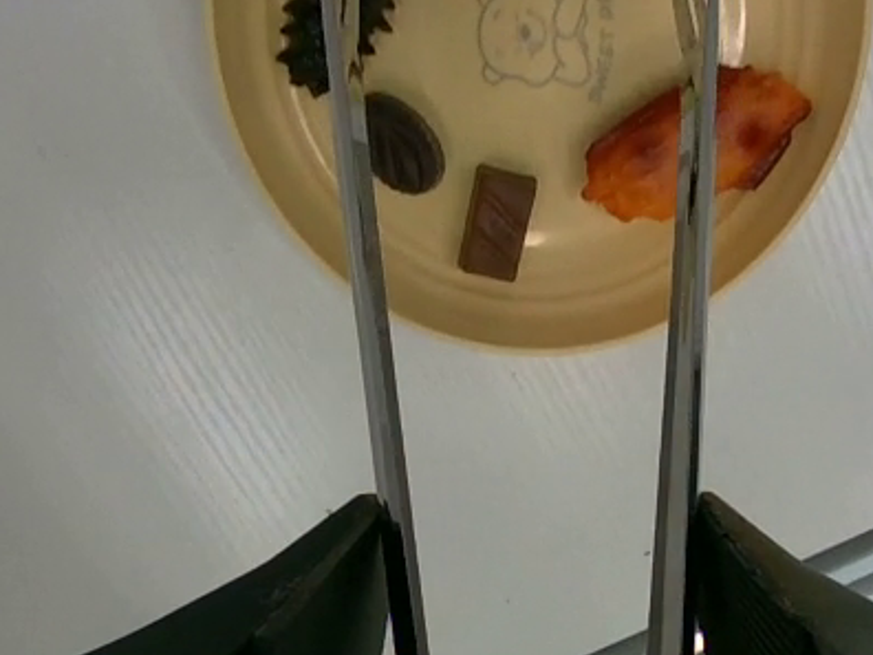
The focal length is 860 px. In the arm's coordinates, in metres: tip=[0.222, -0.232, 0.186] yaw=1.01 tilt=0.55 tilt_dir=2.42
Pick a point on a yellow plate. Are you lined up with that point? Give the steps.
Yellow plate: pixel (510, 102)
Going straight down, the gripper lands at: (498, 313)
Offset right in the picture: about 0.005 m
Offset up in the picture: about 0.068 m
Picture right, in the arm's axes = (cos(yaw), sin(yaw)) = (cos(1.01), sin(1.01)) = (0.532, 0.847)
Picture up, in the arm's axes = (-sin(yaw), cos(yaw)) = (-0.847, 0.532)
Move = offset right * picture right + offset up * picture up = 0.005 * (0.532, 0.847) + 0.068 * (-0.847, 0.532) = (-0.055, 0.040) m
Goal = tip + move = (0.222, -0.232) + (-0.055, 0.040) = (0.167, -0.192) m
Length of the move = sqrt((-0.055)^2 + 0.040^2) = 0.068 m
Lined up (within 0.02 m)? 0.068 >= 0.02, so no
